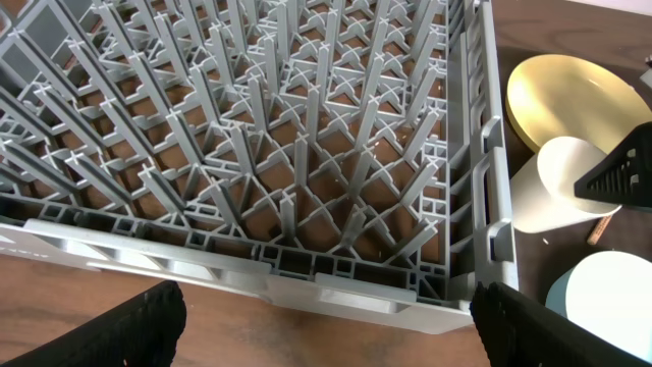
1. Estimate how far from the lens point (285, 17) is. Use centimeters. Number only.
34.7
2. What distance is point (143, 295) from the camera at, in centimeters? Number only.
8.0
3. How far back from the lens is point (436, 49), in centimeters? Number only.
43.8
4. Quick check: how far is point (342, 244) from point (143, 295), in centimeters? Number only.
22.6
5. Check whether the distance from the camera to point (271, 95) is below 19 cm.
no
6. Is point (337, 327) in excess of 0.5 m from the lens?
no
